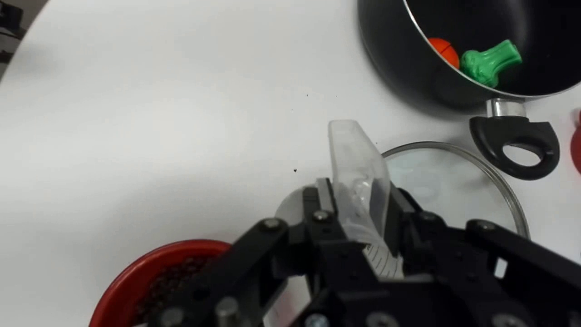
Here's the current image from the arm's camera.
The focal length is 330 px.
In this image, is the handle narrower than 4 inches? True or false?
true
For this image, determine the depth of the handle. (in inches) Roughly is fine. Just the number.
12
